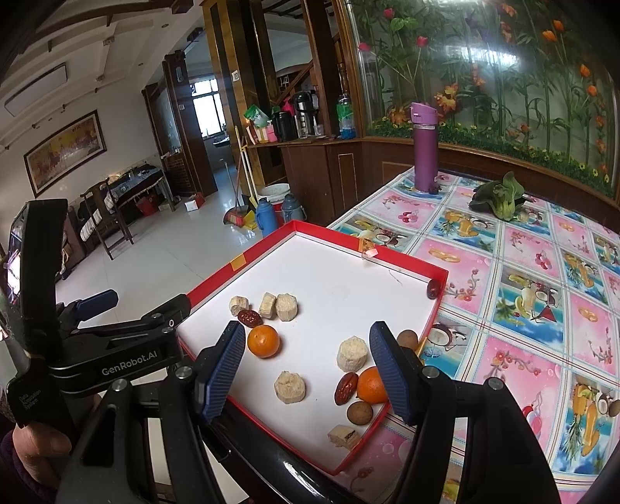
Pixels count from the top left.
- pixel (444, 271) camera range: 26.6 cm
- pixel (444, 239) camera range: 36.3 cm
- pixel (475, 144) camera range: 95.8 cm
- pixel (143, 263) camera range: 204.1 cm
- pixel (329, 110) camera range: 136.6 cm
- pixel (442, 197) camera range: 48.8 cm
